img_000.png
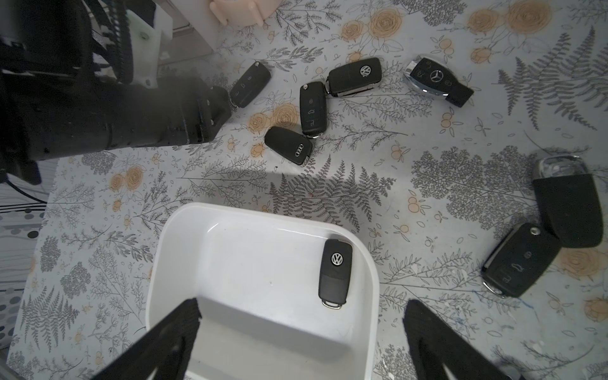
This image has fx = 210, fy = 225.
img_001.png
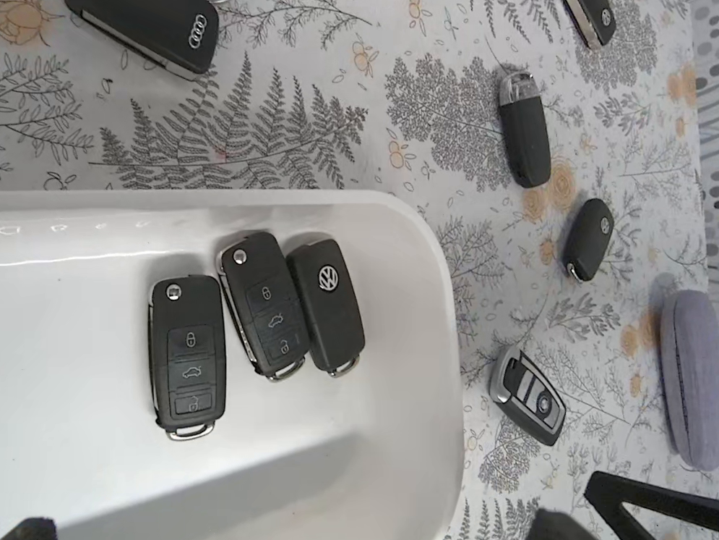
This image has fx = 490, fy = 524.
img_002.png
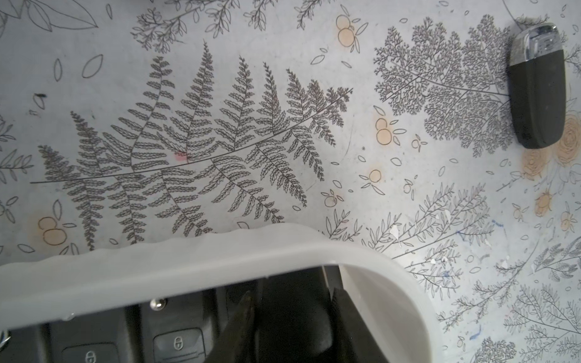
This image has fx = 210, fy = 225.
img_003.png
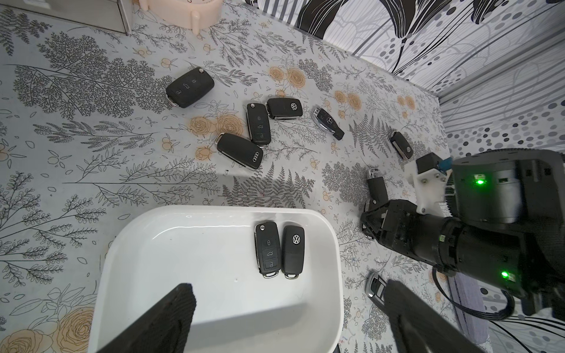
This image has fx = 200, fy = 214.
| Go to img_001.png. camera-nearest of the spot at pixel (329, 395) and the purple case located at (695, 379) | The spot at pixel (329, 395) |
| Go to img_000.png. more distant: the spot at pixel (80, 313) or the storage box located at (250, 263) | The spot at pixel (80, 313) |
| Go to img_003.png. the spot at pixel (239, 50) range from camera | 34.7 cm |
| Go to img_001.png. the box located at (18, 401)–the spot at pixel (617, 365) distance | 47.8 cm |
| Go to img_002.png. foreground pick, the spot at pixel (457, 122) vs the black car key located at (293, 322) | The black car key located at (293, 322) |
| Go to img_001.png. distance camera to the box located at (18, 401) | 17.9 cm |
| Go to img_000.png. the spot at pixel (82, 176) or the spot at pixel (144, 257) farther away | The spot at pixel (82, 176) |
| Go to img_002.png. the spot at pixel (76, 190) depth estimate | 9.9 cm |
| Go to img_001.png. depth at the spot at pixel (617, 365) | 48.7 cm |
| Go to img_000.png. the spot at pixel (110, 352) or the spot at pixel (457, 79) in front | The spot at pixel (457, 79) |
